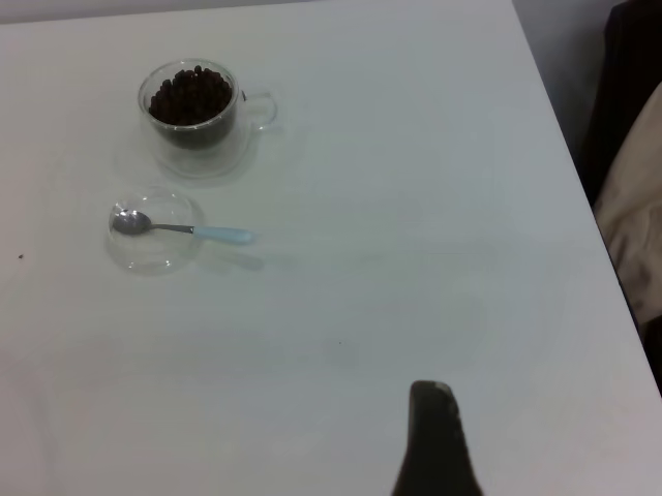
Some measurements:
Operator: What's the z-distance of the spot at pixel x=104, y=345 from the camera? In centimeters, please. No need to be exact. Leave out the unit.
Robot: 52
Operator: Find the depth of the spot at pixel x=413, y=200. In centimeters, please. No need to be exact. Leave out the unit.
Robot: 59
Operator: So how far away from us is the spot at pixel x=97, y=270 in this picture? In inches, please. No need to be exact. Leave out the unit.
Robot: 22
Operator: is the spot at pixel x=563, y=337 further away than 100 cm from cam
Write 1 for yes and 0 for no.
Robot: 0
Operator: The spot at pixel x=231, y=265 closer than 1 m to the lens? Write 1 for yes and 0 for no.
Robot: 1
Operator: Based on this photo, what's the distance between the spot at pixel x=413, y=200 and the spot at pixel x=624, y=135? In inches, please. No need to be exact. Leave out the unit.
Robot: 16
